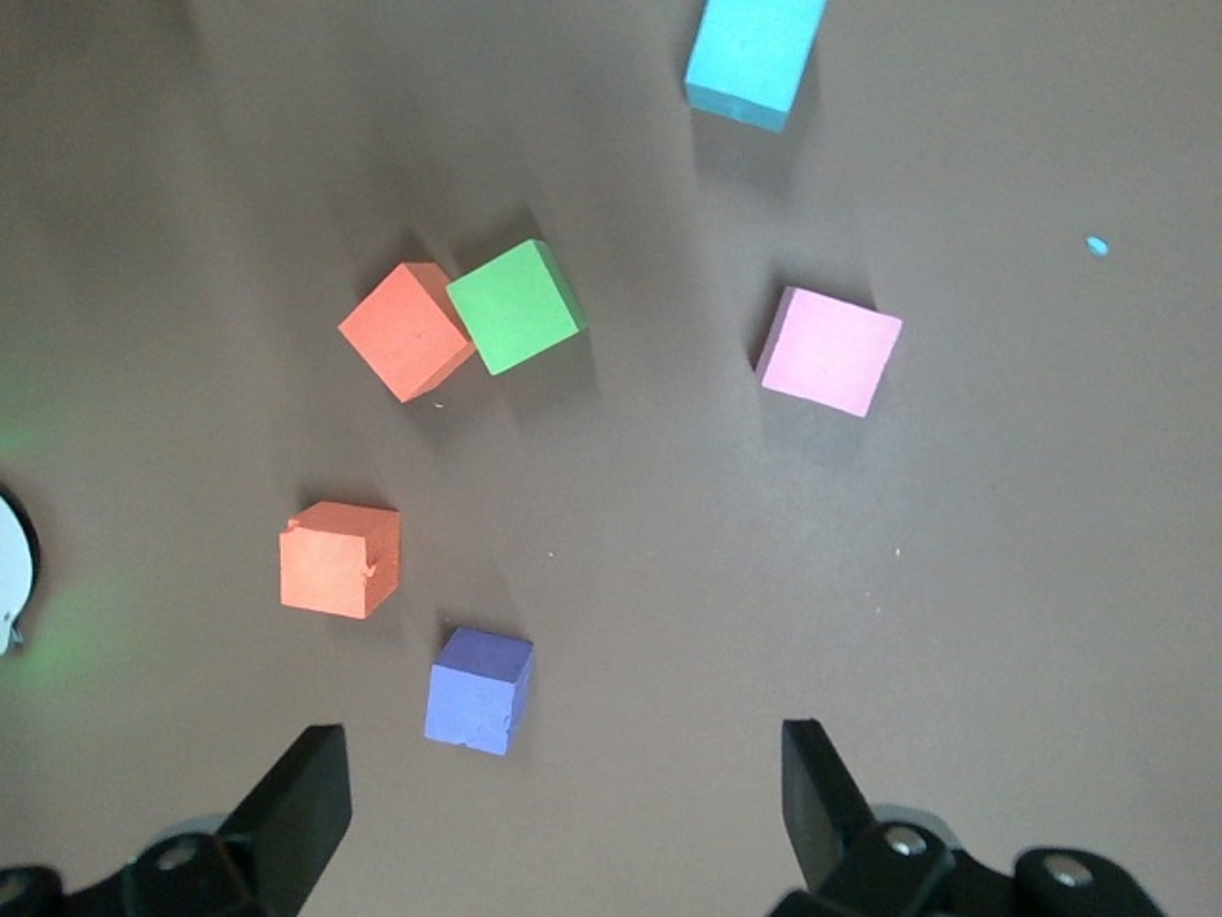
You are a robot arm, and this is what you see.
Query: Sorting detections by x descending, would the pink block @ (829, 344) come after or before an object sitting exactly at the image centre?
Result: before
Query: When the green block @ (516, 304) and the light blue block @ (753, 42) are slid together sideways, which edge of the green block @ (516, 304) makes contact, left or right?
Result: right
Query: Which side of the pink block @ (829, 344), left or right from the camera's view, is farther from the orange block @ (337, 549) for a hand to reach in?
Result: right
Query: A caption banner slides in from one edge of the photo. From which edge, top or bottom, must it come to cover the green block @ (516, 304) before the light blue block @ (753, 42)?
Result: bottom
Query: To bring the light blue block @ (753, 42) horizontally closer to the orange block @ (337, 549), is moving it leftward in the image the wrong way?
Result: no
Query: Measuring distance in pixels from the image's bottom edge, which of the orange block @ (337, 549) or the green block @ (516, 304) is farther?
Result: the green block
